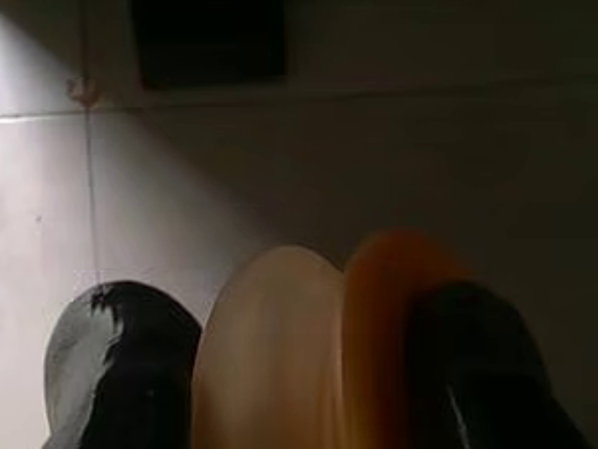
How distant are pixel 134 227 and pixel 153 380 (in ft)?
1.899

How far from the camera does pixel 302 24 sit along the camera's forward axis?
64.4 cm

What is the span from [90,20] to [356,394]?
24.46 inches

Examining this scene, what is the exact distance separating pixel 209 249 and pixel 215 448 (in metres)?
0.564

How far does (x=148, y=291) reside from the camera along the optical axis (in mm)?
97

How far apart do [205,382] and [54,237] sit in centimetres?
58.2

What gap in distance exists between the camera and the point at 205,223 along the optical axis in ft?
2.102

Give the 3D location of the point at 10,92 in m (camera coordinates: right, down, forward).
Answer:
(-0.230, -0.105, 0.641)

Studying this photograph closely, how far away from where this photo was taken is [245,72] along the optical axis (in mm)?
630

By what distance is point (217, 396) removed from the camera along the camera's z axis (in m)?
0.083

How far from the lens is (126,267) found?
63.8 centimetres

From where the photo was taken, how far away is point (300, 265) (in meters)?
0.100

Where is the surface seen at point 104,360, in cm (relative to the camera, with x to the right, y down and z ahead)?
(-1.9, 1.3, 7.7)

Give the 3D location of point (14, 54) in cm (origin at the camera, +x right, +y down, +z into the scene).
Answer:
(-22.7, -13.5, 64.1)

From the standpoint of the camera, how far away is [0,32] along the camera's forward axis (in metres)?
0.642

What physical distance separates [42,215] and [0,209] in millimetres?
34

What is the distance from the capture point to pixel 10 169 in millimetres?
639
